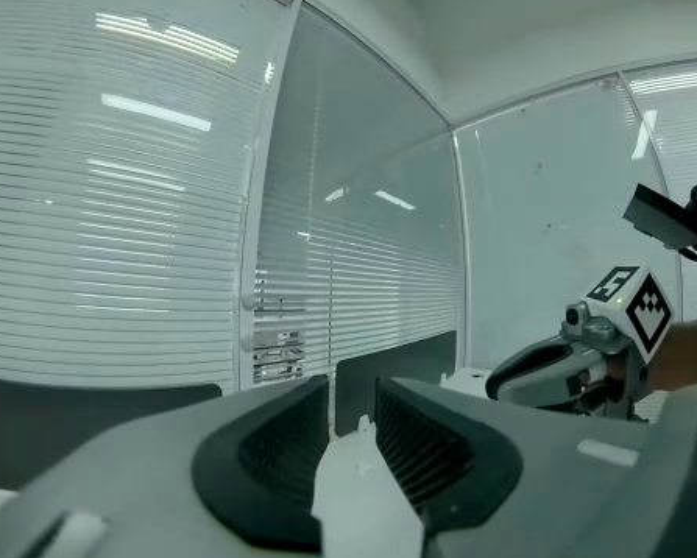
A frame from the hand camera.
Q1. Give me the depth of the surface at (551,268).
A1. 96.1 cm or so.

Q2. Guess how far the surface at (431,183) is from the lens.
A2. Around 113.2 cm.

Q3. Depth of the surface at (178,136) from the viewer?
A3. The depth is 40.8 cm.

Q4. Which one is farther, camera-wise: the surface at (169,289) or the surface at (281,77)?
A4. The more distant is the surface at (281,77).

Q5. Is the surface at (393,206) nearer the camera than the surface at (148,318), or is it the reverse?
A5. The surface at (148,318) sits closer.

